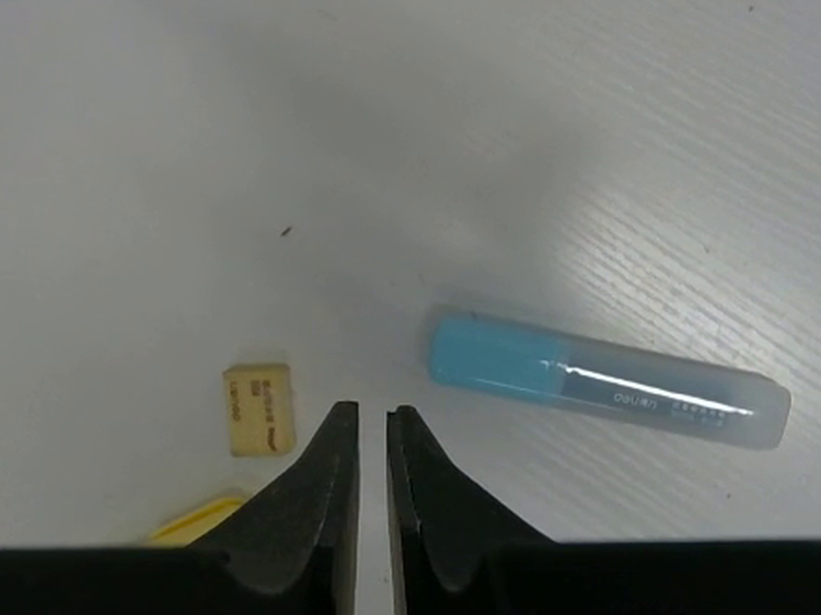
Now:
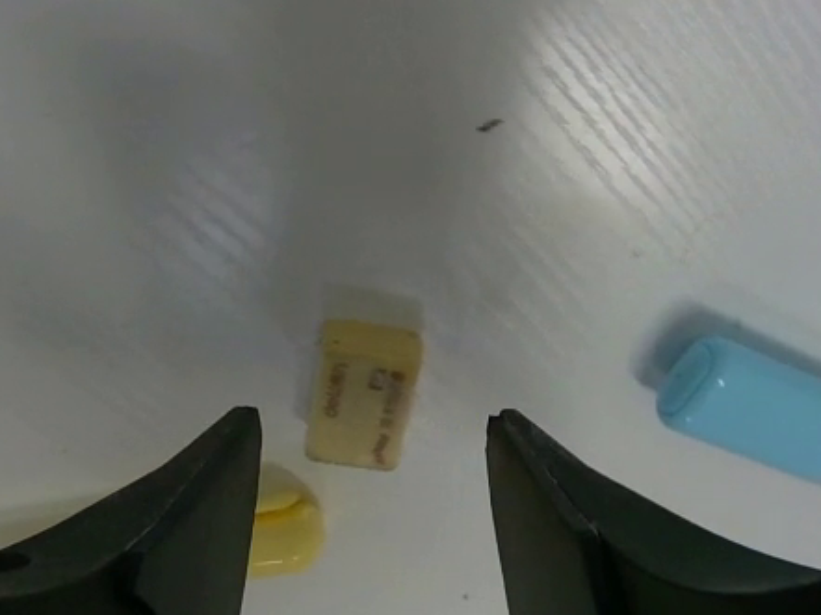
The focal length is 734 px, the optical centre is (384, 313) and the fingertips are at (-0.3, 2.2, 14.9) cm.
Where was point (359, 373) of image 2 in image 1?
[244, 386]
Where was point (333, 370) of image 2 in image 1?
[230, 387]
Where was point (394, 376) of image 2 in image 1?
[265, 384]
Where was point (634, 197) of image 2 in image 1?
[383, 252]
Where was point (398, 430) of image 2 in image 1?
[280, 423]
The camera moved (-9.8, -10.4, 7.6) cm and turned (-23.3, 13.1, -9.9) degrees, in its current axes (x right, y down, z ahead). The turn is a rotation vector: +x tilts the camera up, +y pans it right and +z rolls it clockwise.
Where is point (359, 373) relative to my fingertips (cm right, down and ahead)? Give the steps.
Match in image 1: (244, 386)
Lens distortion: small
Corrected for the turn = (244, 386) rotated by (23.3, -13.1, 9.9) degrees = (60, 28)
Parallax in y = 28 - 373 = -345 px
Pixels from centre = 28 - 313 = -285 px
Depth = (focal length * move down - pixels from centre * move ahead) / parallax = (734 * (-10.4) - (-285) * 7.6) / (-345) = (-7633.6 - (-2166)) / (-345) = -5467.6 / (-345) = 15.8 cm
Right of the camera = (x - centre x) * depth / focal length = (359 - 384) * 15.8 / 734 = -0.5 cm
Down from the camera = (y - centre y) * depth / focal length = (373 - 313) * 15.8 / 734 = 1.3 cm
Offset = (right, down, depth) - fingertips = (-0.5, 1.3, 15.8) - (-0.3, 2.2, 14.9) = (-0.2, -0.9, 0.9) cm
Is that point where the fingertips would close? maybe
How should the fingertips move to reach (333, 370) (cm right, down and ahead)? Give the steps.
Match in image 1: (230, 387)
Lens distortion: small
Corrected for the turn = (230, 387) rotated by (23.3, -13.1, 9.9) degrees = (43, 26)
Parallax in y = 26 - 370 = -344 px
Pixels from centre = 26 - 313 = -287 px
Depth = (focal length * move down - pixels from centre * move ahead) / parallax = (734 * (-10.4) - (-287) * 7.6) / (-344) = (-7633.6 - (-2181.2)) / (-344) = -5452.4 / (-344) = 15.8 cm
Right of the camera = (x - centre x) * depth / focal length = (333 - 384) * 15.8 / 734 = -1.1 cm
Down from the camera = (y - centre y) * depth / focal length = (370 - 313) * 15.8 / 734 = 1.2 cm
Offset = (right, down, depth) - fingertips = (-1.1, 1.2, 15.8) - (-0.3, 2.2, 14.9) = (-0.8, -1.0, 0.9) cm
Is that point where the fingertips would close? maybe
